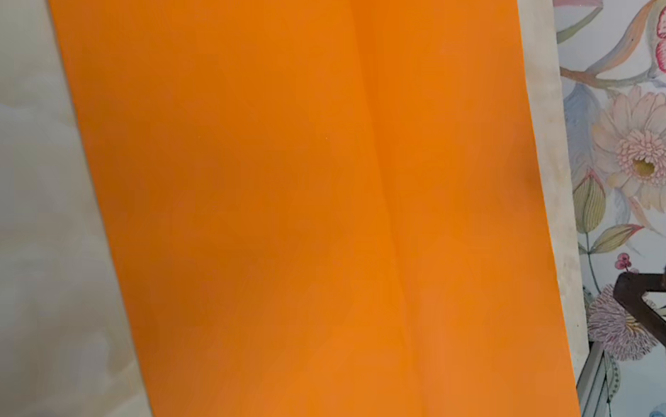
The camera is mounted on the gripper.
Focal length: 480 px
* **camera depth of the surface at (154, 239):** 11.9 centimetres
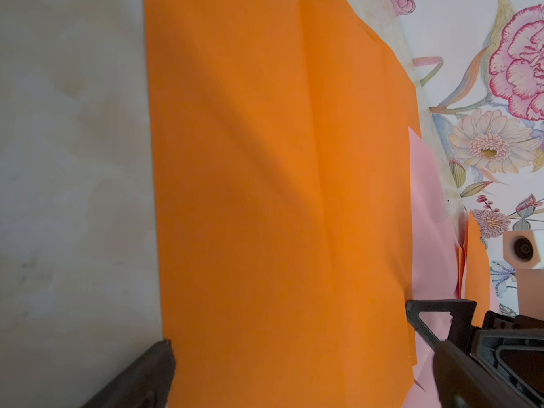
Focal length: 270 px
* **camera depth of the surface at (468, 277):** 40.5 centimetres
